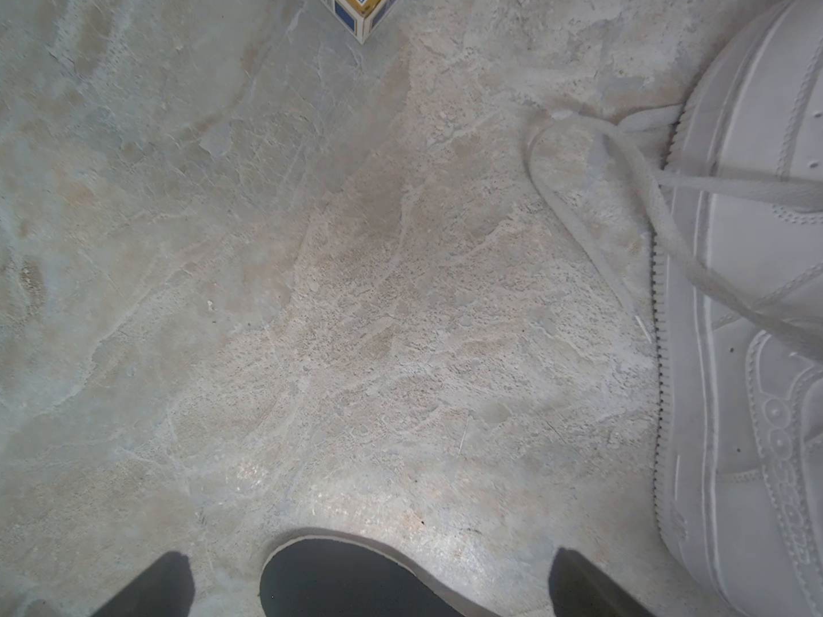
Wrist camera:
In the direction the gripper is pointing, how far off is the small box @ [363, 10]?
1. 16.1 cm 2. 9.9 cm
1
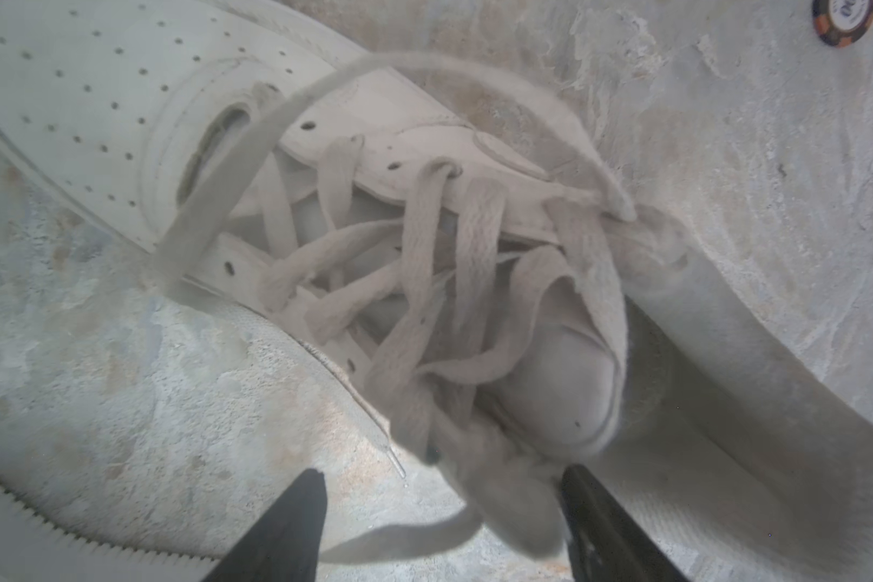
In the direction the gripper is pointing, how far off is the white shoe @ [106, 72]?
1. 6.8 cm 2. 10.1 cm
1
